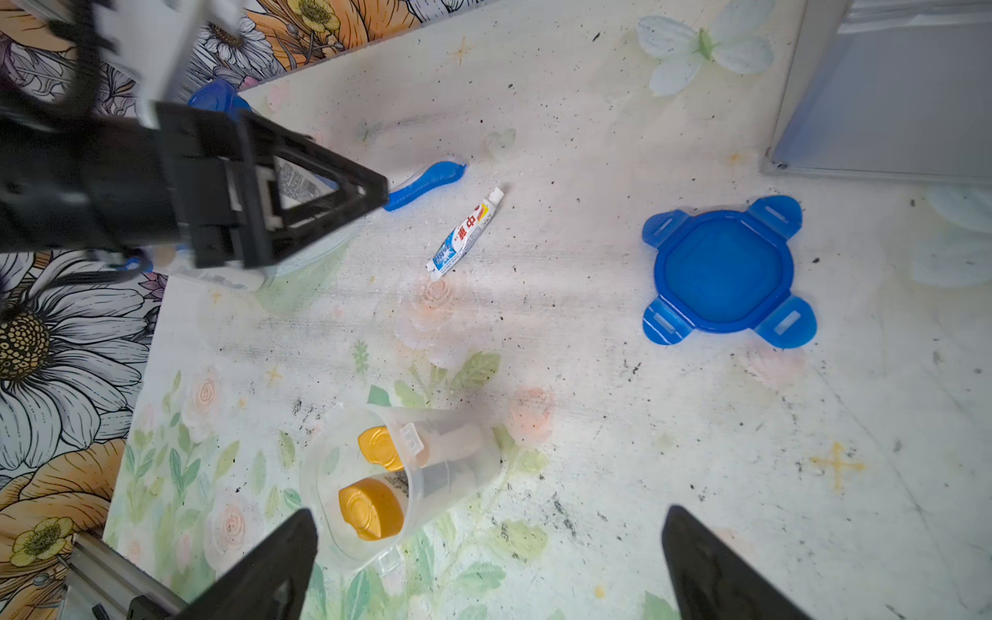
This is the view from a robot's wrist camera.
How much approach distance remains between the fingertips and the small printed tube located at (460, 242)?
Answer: 28.3 cm more.
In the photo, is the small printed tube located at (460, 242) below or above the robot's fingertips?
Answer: The small printed tube located at (460, 242) appears above the robot's fingertips in the photo.
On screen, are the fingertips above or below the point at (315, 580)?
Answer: The fingertips appear above the point at (315, 580) in the photo.
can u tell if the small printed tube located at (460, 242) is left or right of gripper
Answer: For the small printed tube located at (460, 242), it's left.
